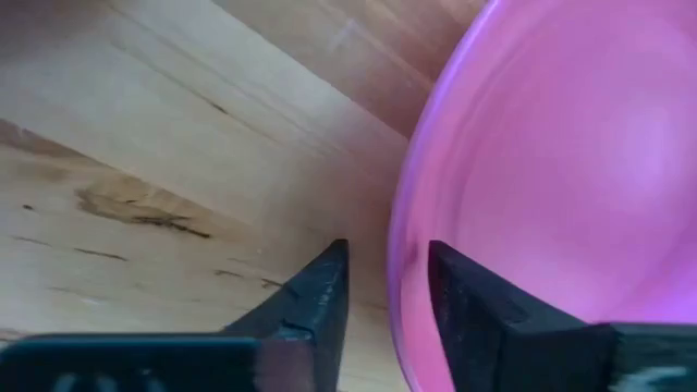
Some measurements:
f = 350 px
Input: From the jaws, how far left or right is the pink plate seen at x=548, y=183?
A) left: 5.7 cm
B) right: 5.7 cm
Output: B
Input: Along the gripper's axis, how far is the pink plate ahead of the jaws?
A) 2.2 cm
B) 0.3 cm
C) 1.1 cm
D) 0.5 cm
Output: A
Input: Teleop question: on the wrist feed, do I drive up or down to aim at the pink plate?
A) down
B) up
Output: B
